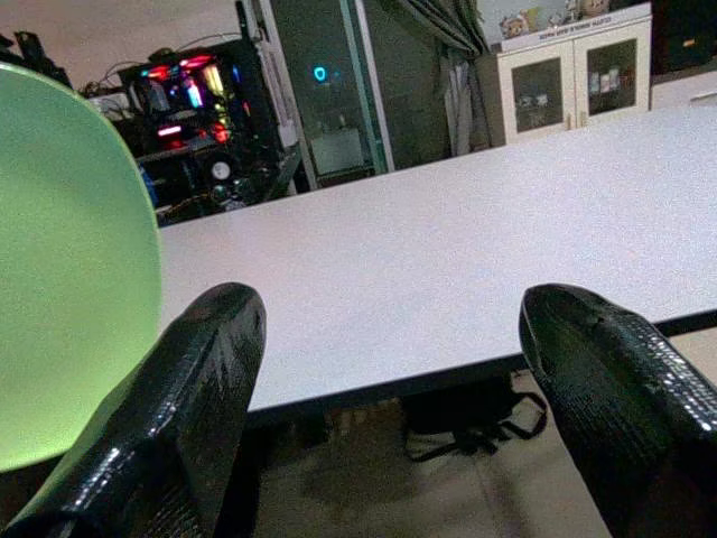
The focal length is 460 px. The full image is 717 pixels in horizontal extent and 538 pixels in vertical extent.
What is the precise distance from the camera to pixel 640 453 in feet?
0.21

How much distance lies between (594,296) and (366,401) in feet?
0.77

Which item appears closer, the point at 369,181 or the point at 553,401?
the point at 553,401

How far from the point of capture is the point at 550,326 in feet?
0.28

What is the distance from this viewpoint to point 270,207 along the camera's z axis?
83.8 centimetres

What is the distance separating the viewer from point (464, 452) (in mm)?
1038

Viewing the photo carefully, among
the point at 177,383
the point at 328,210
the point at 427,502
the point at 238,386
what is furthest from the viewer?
the point at 427,502

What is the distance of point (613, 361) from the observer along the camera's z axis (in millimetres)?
68

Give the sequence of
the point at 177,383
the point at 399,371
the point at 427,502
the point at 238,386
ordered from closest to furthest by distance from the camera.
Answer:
the point at 177,383 → the point at 238,386 → the point at 399,371 → the point at 427,502

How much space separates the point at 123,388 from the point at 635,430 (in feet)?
0.24

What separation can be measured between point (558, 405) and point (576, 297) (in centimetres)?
2.1

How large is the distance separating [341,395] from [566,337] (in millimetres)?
235

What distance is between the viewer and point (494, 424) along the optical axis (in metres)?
1.01

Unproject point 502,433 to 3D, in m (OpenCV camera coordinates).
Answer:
(0.330, 0.391, 1.033)

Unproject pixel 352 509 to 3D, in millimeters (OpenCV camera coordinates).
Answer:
(-13, 534, 975)

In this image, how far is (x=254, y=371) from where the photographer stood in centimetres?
9.6

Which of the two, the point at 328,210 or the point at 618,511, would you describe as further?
the point at 328,210

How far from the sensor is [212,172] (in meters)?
1.22

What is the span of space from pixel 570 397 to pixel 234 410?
0.06 m

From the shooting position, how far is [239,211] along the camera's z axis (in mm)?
885

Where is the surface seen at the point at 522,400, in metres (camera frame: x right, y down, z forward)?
(0.398, 0.335, 1.092)

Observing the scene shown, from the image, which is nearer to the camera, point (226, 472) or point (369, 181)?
point (226, 472)

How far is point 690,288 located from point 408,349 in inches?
7.79
